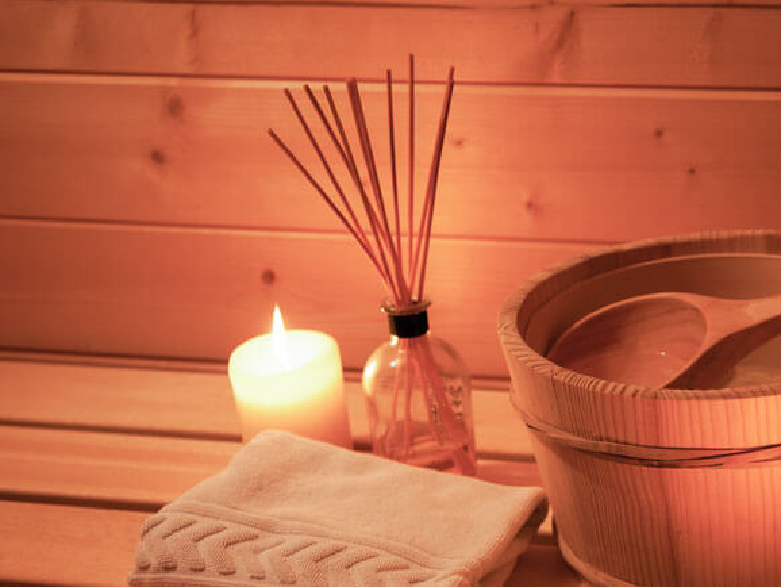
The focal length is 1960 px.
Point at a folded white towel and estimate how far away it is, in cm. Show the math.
Position in the image: (334, 556)
Edges: (139, 552), (512, 564)
Span in the image = √((512 − 139)² + (564 − 552)²) = 373 px
True span ≈ 19.8 cm
Depth = focal length × true span ÷ span in the image = 1960 × 19.8 ÷ 373 = 104.0 cm
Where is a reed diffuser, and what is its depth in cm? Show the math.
Position in the image: (397, 257)
Edges: (353, 79), (438, 468)
Span in the image = √((438 − 353)² + (468 − 79)²) = 398 px
True span ≈ 24.3 cm
Depth = focal length × true span ÷ span in the image = 1960 × 24.3 ÷ 398 = 119.7 cm
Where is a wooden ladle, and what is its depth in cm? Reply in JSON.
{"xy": [758, 321], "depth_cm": 107.2}
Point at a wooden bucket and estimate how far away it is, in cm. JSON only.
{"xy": [726, 447], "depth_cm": 97.8}
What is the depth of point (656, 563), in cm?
103.9
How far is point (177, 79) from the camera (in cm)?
130.7
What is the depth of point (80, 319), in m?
1.42
